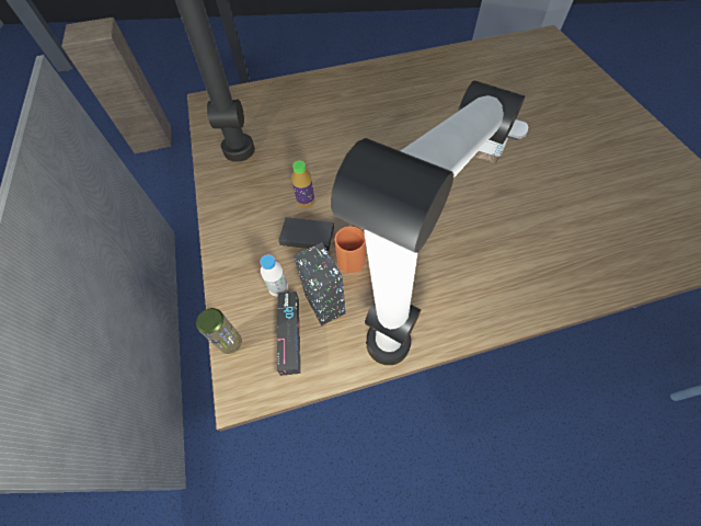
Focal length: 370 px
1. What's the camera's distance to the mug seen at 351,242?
About 91.8 cm from the camera.
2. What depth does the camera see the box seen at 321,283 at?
Its depth is about 69.5 cm.
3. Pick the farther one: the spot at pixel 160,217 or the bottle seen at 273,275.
I think the spot at pixel 160,217.
